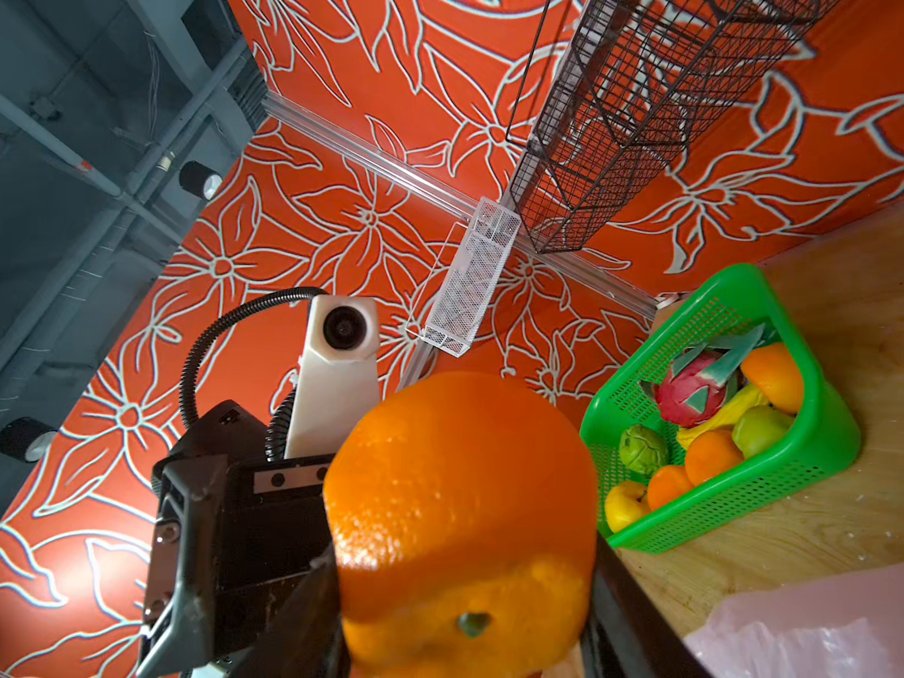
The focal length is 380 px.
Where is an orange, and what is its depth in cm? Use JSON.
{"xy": [460, 486], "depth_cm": 7.5}
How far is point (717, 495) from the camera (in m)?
0.395
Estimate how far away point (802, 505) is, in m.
0.378
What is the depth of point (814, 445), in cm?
33.1
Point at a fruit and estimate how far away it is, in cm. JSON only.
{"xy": [761, 427], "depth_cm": 37.7}
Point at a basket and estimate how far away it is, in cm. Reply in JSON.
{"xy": [735, 302], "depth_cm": 49.6}
